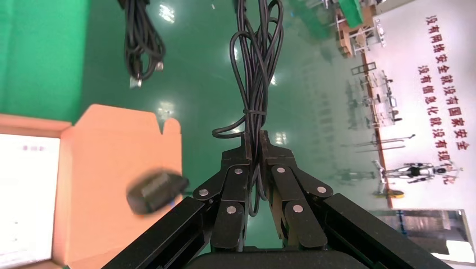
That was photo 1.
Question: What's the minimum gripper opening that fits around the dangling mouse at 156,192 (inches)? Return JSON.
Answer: {"answer_in": 3.4}

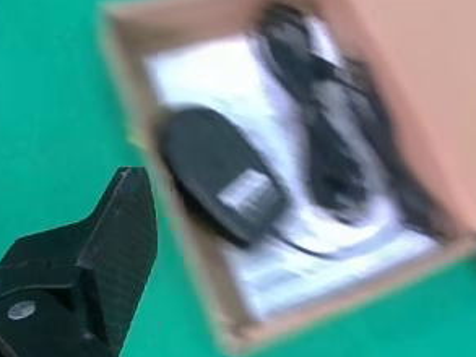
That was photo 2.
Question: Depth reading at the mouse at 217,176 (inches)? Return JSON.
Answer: {"answer_in": 18.5}

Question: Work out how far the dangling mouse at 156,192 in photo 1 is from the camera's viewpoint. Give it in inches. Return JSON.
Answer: {"answer_in": 21.9}

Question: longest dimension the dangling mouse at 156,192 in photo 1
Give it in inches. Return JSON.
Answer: {"answer_in": 5.6}

